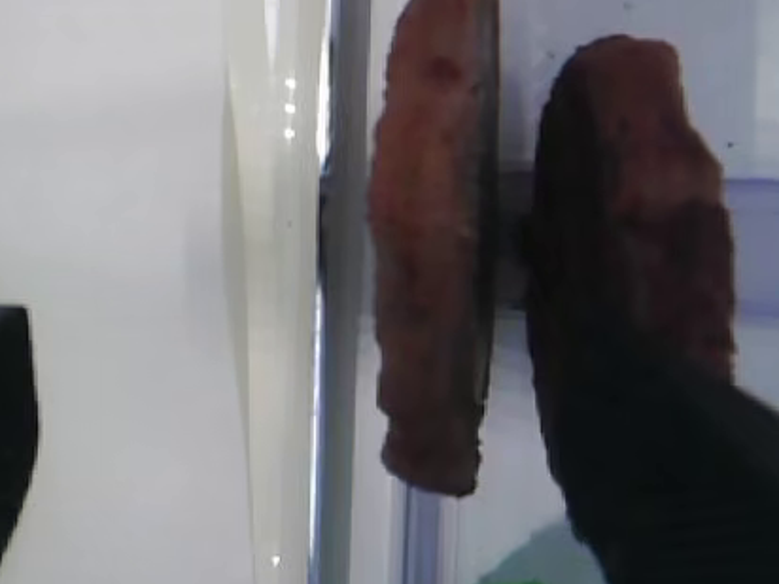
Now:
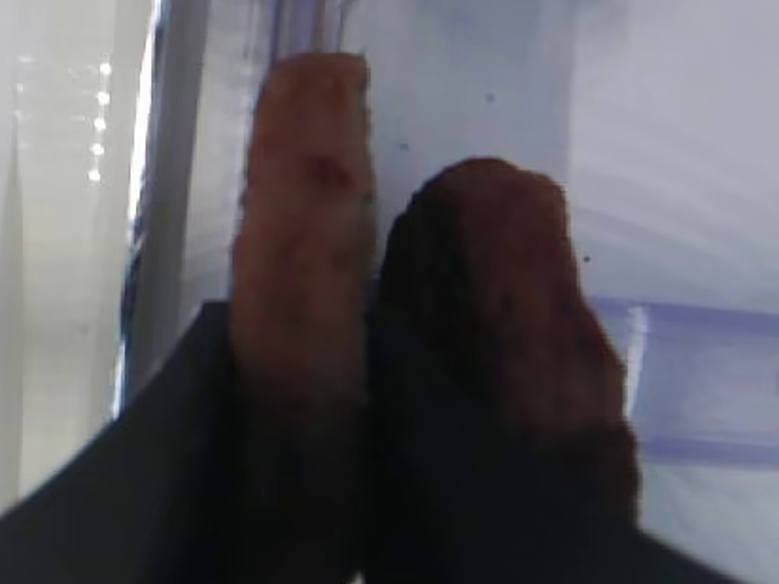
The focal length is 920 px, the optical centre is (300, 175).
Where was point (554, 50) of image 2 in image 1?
out of view
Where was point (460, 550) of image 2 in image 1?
on the gripper
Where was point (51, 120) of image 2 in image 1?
[253, 56]
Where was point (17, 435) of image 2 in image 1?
[242, 314]
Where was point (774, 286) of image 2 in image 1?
out of view
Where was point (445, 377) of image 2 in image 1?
on the gripper
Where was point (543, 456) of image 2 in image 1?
[650, 227]
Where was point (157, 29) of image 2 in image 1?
out of view
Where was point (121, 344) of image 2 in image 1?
[319, 238]
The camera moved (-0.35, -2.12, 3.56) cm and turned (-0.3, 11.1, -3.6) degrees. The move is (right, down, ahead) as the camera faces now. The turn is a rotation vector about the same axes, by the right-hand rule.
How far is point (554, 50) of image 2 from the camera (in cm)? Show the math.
In image 1: out of view, so can't triangulate
Depth ≈ 19.0 cm
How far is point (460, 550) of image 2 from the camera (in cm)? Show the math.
In image 1: it moves with the camera, so can't triangulate
Depth ≈ 6.5 cm
